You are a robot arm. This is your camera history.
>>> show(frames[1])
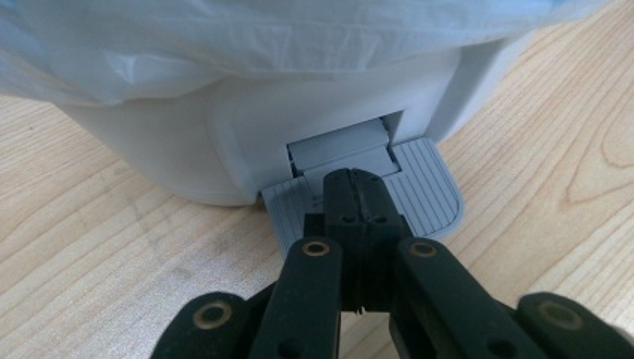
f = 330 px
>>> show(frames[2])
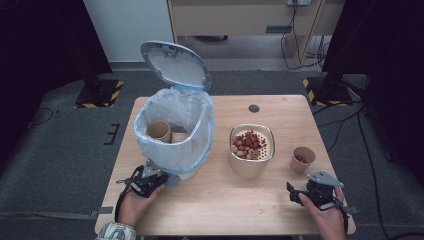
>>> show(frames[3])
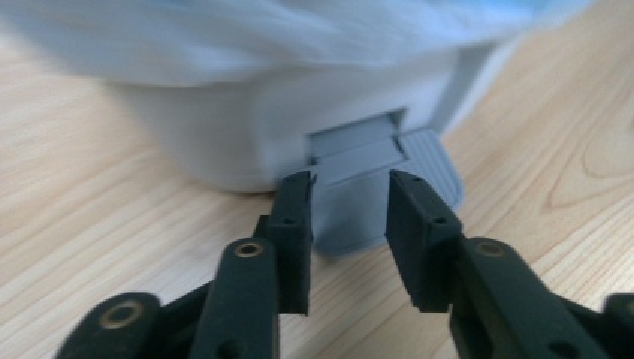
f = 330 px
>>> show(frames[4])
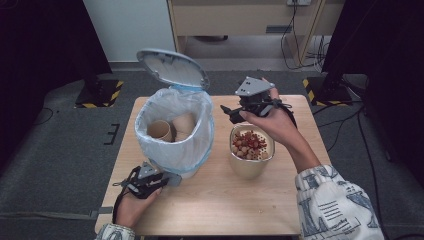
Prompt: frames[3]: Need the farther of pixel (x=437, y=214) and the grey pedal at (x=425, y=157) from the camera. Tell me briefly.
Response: It's the grey pedal at (x=425, y=157).

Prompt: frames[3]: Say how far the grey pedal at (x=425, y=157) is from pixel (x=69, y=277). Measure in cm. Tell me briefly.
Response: It comes to 14.2 centimeters.

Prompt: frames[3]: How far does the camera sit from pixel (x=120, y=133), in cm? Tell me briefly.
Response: Roughly 15.4 centimeters.

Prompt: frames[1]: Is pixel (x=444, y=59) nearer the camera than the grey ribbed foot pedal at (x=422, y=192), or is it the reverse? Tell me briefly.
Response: Pixel (x=444, y=59) is nearer the lens.

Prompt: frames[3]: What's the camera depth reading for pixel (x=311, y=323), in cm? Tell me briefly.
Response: 11.8 centimeters from the camera.

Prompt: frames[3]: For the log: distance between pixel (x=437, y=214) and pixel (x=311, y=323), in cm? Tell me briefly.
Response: About 6.8 centimeters, straight-line.

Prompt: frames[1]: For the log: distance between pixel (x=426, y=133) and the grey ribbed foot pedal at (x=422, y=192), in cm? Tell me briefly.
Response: It's about 2.4 centimeters.

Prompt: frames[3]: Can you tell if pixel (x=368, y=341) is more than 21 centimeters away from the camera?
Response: No.

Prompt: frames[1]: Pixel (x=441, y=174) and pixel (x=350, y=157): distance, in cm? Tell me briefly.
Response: Close to 3.0 centimeters.

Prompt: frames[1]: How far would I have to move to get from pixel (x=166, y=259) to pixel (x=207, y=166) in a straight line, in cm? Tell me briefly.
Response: Around 5.5 centimeters.

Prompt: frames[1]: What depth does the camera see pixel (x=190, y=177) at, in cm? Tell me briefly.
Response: The camera is 10.1 centimeters from pixel (x=190, y=177).

